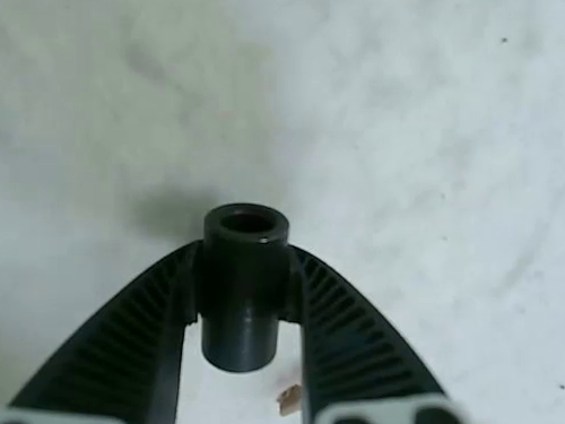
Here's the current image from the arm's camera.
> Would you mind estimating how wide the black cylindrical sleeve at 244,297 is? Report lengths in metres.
0.019
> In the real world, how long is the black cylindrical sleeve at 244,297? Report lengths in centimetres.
4.2
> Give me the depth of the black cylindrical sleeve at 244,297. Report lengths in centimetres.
11.8
